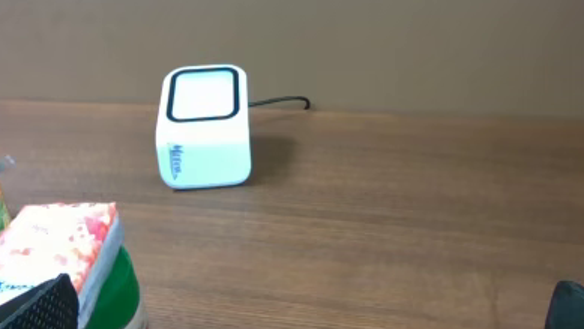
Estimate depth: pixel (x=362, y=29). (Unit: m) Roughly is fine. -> 0.58 meters or so.
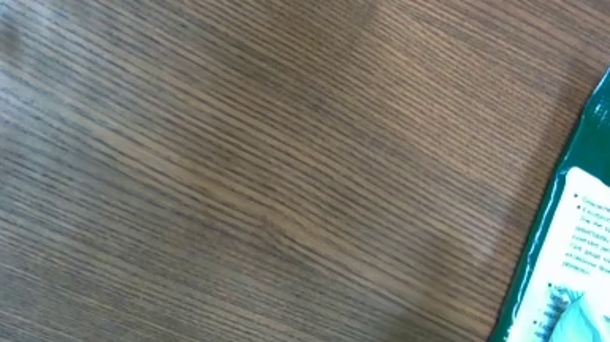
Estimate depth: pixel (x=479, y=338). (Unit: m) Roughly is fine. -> 0.20 meters or so.
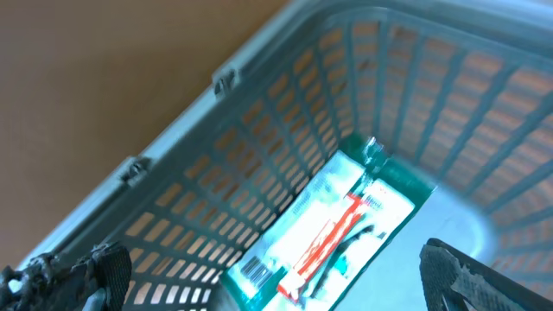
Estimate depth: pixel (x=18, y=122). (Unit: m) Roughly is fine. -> 0.28 meters or so.
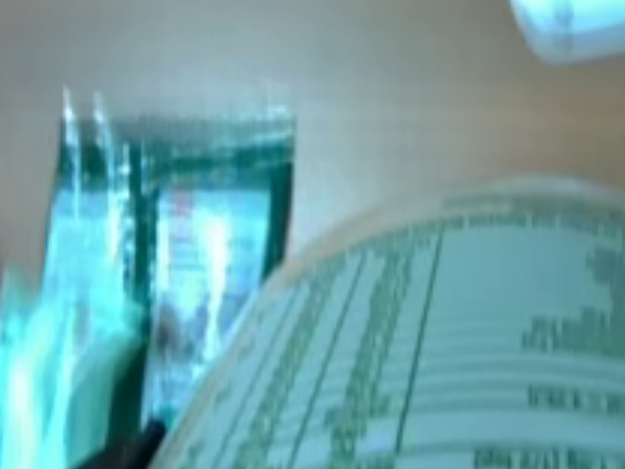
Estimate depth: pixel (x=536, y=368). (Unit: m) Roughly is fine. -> 0.07 meters or so.
